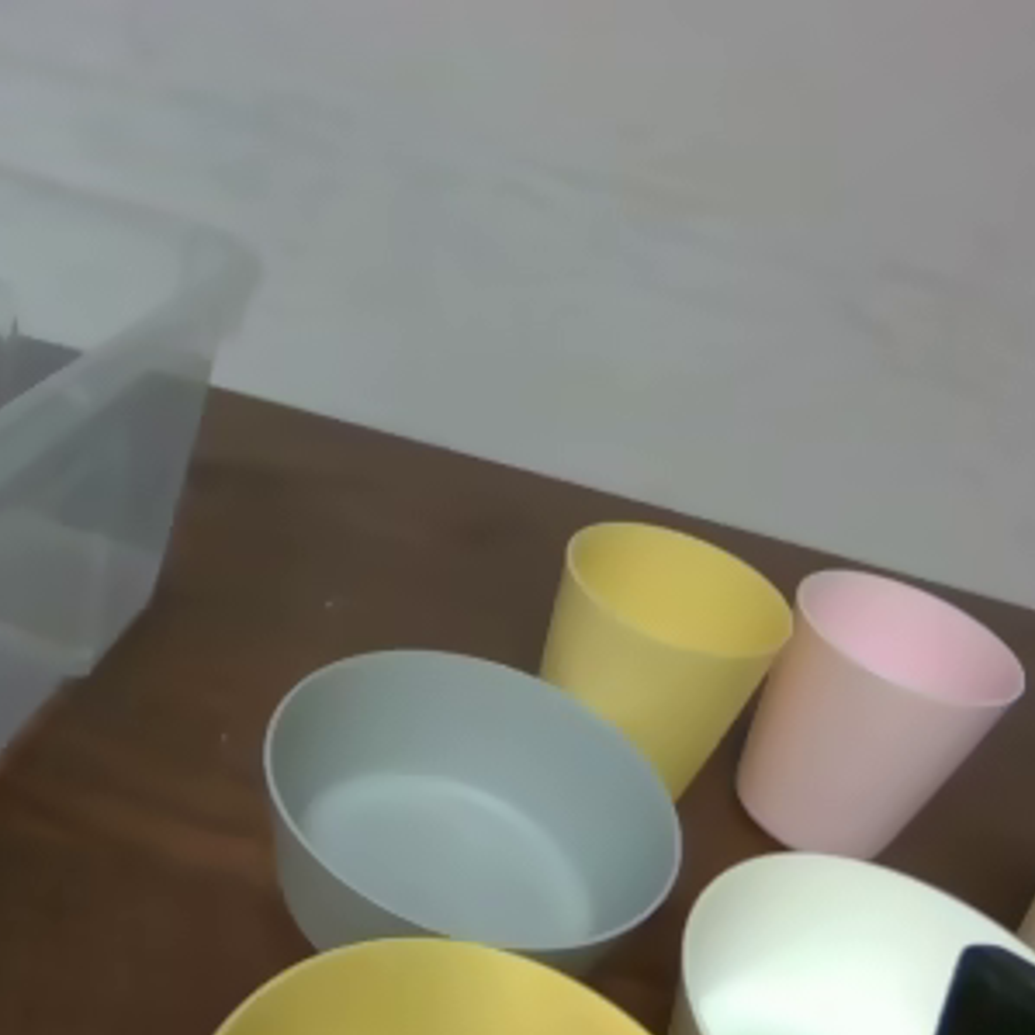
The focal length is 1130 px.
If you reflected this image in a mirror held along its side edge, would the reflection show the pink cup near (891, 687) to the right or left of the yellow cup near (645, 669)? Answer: left
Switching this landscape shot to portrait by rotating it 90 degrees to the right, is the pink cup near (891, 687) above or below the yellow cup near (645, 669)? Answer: below
